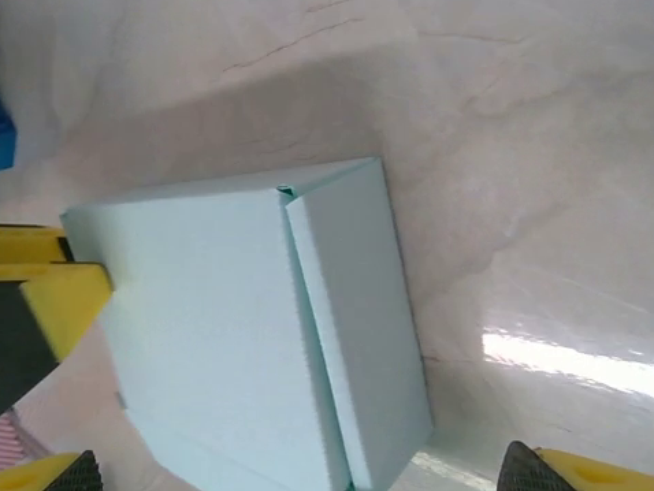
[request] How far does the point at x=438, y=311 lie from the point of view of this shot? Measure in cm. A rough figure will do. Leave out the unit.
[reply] 18
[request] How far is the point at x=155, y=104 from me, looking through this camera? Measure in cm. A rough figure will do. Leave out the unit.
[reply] 23
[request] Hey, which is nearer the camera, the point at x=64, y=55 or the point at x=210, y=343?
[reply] point at x=210, y=343
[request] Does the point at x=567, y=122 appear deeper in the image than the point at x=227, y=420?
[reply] Nope
